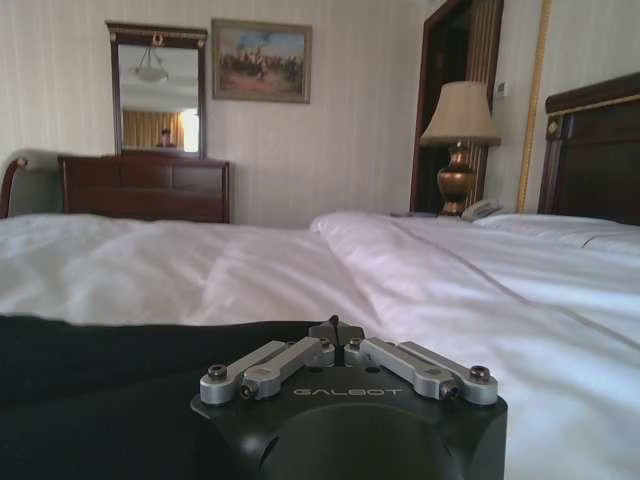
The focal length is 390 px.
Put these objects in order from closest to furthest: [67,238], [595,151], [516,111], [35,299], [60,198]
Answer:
[35,299] < [67,238] < [595,151] < [516,111] < [60,198]

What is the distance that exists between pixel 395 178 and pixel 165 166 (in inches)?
73.39

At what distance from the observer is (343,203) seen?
11.092 ft

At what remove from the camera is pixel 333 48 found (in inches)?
124.32

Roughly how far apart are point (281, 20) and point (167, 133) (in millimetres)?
1267

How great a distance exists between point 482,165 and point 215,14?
230.3 centimetres

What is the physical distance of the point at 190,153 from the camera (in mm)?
3122

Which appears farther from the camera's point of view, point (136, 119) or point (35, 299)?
point (136, 119)

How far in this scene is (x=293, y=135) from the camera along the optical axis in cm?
323.5

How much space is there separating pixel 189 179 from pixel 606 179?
2376 millimetres

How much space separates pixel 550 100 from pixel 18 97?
350.0 cm

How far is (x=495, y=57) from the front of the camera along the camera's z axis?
7.195ft

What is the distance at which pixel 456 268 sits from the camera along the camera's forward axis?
2.035 feet

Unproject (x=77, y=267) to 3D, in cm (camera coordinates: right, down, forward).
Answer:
(-43.6, 4.5, 71.0)

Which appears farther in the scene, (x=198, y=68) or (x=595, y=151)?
(x=198, y=68)

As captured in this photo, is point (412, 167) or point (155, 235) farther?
point (412, 167)

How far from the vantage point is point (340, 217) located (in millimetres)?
1247

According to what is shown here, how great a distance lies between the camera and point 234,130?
316.7 centimetres

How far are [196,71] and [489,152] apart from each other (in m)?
2.228

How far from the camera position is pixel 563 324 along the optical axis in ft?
1.287

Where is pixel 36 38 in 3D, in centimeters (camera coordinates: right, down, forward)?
(-206.4, -151.0, 286.1)

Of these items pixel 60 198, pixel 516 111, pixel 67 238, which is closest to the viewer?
pixel 67 238

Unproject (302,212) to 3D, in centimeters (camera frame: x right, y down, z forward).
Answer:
(-11.8, -26.0, 334.7)
